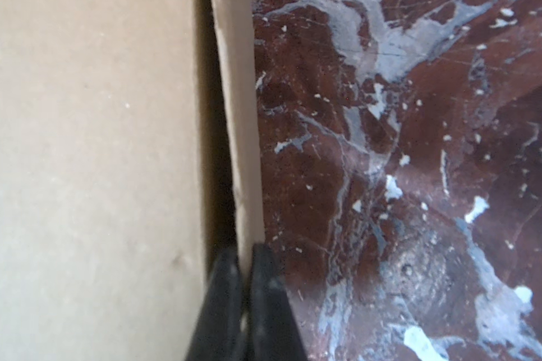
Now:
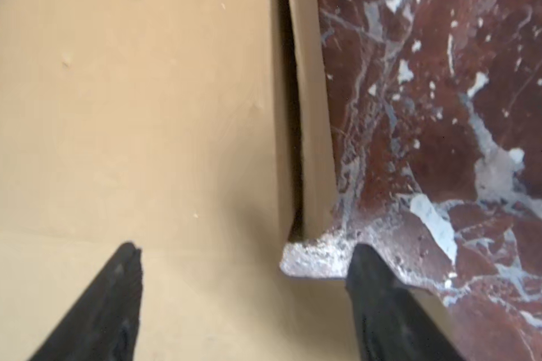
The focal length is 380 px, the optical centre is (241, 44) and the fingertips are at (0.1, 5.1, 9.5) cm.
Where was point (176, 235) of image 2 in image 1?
out of view
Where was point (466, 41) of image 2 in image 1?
[462, 158]
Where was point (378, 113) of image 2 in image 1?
[364, 232]
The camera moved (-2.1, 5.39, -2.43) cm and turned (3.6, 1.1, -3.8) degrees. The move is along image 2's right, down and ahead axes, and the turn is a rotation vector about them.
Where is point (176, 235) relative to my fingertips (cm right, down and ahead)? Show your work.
In image 1: out of view, so can't triangulate
Estimated depth ≈ 14.0 cm
Right of the camera ≈ -2.4 cm
Down from the camera ≈ 6.6 cm
Offset = (right, down, depth) - fingertips = (-2.4, 6.6, 14.0) - (0.1, 5.1, 9.5) = (-2.5, 1.5, 4.5) cm
Would closing now pinch that exact spot? no
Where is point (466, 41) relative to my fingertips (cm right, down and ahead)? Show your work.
In image 1: (462, 158)
Lens distortion: small
Corrected for the turn = (462, 158) rotated by (-3.6, -1.1, 3.8) degrees = (448, 198)
Disparity in y = 198 - 41 = 157 px
Pixels from centre = 198 - 44 = 154 px
Depth = (focal length · move down - pixels from centre · move ahead) / disparity = (380 · 5.39 - 154 · (-2.43)) / 157 = (2048.2 - (-374.22)) / 157 = 2422.42 / 157 = 15.4 cm
Right of the camera = (x - centre x) · depth / focal length = (466 - 241) · 15.4 / 380 = 9.1 cm
Down from the camera = (y - centre y) · depth / focal length = (41 - 44) · 15.4 / 380 = -0.1 cm
Offset = (right, down, depth) - fingertips = (9.1, -0.1, 15.4) - (0.1, 5.1, 9.5) = (9.0, -5.2, 5.9) cm
Would closing now pinch that exact spot? no
